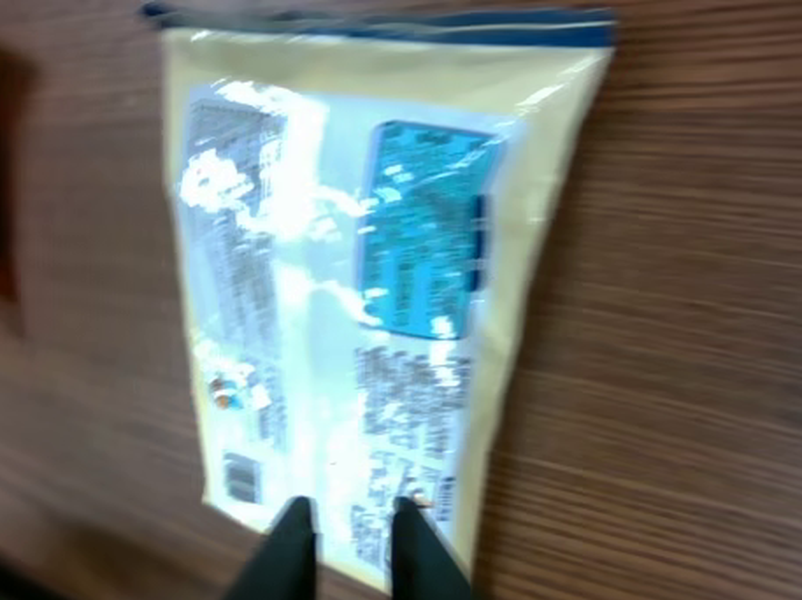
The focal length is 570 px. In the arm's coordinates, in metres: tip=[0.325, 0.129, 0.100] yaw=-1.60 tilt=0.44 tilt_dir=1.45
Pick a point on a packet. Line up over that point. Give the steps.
Packet: at (371, 132)
Where the gripper would land: (482, 326)
Gap right in the picture ≈ -0.035 m
Gap up in the picture ≈ 0.054 m
Picture right, in the arm's axes = (cos(yaw), sin(yaw)) = (cos(-1.60), sin(-1.60)) = (-0.029, -1.000)
Picture up, in the arm's axes = (-sin(yaw), cos(yaw)) = (1.000, -0.029)
Move = gap right × picture right + gap up × picture up = -0.035 × (-0.029, -1.000) + 0.054 × (1.000, -0.029) = (0.055, 0.033) m
Goal = tip + move = (0.325, 0.129) + (0.055, 0.033) = (0.380, 0.162) m
Distance to move = √(0.055² + 0.033²) = 0.064 m
Lined up already (within 0.02 m)? 0.064 ≥ 0.02, so no
